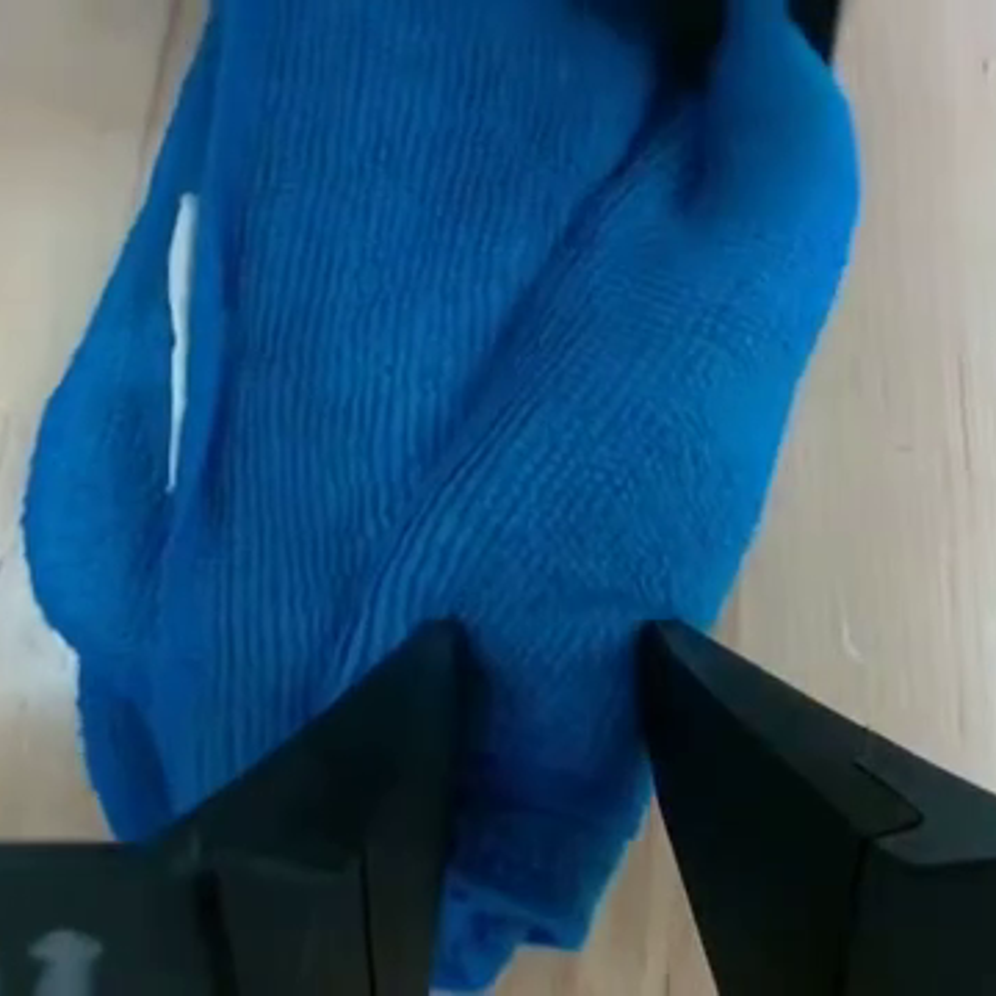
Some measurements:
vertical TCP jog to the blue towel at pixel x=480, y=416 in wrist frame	Up: 2.7 cm
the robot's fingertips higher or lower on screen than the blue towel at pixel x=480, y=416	Lower
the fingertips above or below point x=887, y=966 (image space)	Above
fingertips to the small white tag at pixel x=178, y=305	6.7 cm
